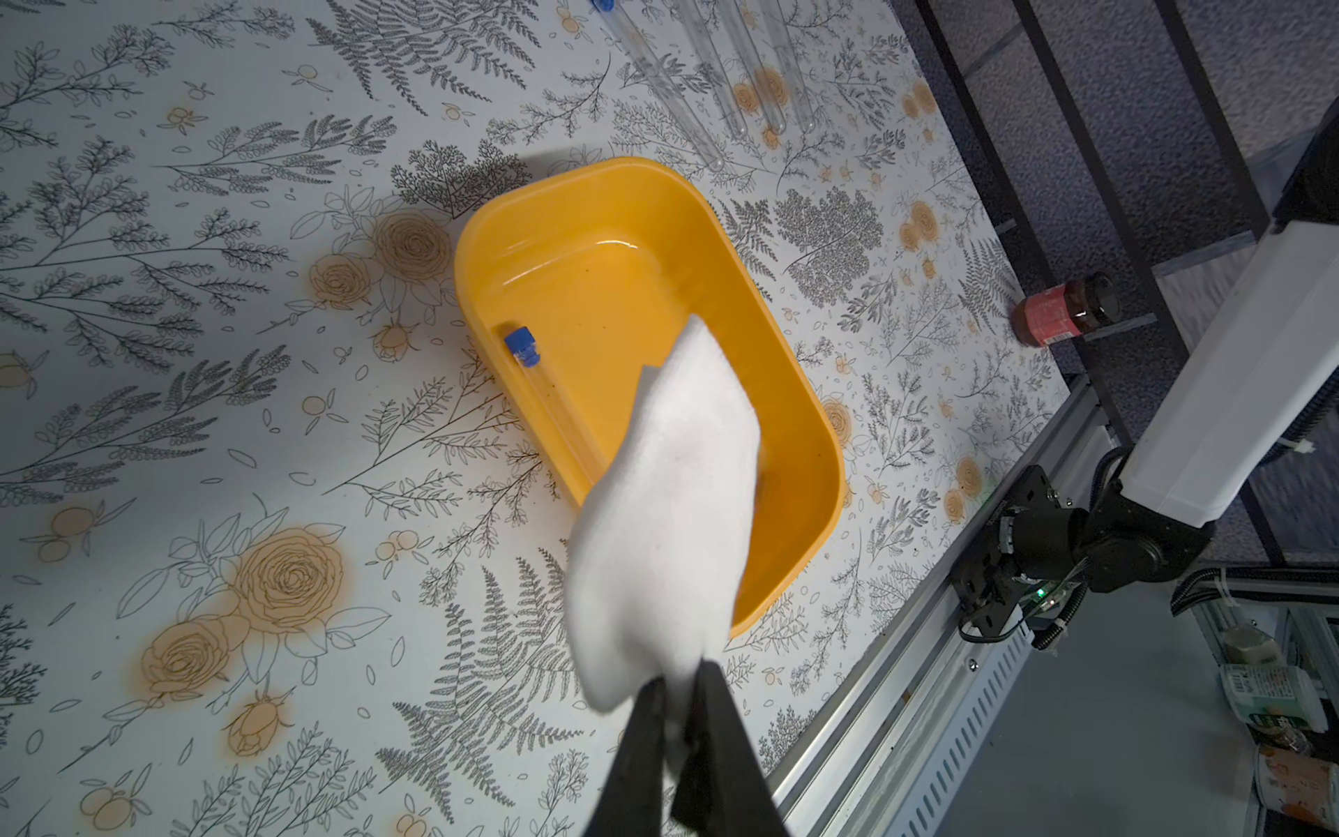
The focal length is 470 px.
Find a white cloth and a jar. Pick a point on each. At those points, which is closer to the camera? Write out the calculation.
White cloth: pixel (690, 448), depth ≈ 10.6 cm
Jar: pixel (1071, 309), depth ≈ 51.2 cm
Comparison: 10.6 < 51.2
Closer: white cloth
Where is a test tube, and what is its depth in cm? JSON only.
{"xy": [653, 71], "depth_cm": 38.1}
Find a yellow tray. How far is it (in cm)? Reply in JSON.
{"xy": [597, 254], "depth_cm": 32.1}
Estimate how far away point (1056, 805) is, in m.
0.433
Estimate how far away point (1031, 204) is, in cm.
60.9
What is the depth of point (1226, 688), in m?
0.634
